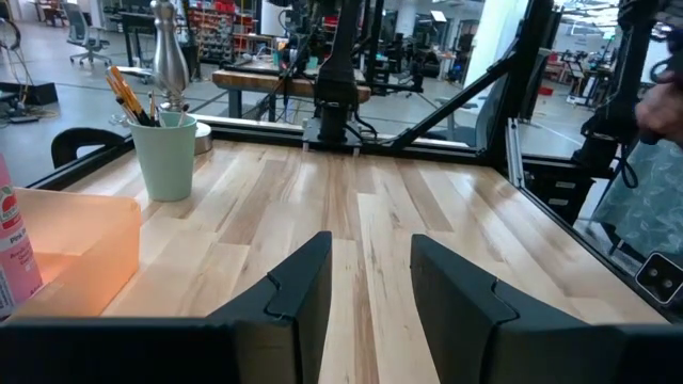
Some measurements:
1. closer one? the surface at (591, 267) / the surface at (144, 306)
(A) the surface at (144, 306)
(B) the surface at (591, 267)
(A)
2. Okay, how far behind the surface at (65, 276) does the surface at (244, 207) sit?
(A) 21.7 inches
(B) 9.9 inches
(B)
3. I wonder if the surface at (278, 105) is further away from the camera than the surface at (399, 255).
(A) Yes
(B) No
(A)
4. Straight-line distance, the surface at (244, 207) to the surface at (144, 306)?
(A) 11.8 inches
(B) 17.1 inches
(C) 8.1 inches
(C)
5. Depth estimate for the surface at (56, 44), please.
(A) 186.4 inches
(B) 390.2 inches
(A)
